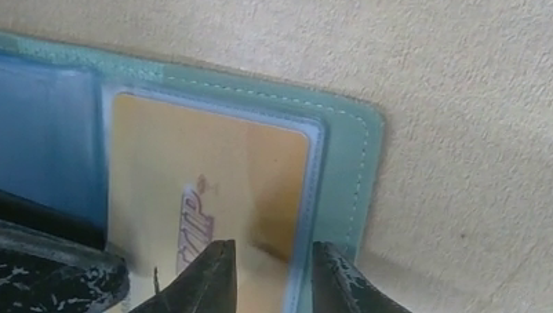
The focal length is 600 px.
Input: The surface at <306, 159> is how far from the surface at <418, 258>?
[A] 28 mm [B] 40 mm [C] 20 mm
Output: B
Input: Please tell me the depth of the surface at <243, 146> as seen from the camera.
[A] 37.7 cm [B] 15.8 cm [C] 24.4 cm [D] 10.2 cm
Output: B
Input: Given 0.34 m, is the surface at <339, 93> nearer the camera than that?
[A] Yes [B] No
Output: A
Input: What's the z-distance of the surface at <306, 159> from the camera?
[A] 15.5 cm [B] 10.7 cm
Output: A
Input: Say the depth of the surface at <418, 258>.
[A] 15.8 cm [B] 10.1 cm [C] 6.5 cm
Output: A
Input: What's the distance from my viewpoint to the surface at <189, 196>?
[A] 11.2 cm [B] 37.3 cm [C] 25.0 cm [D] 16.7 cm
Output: D
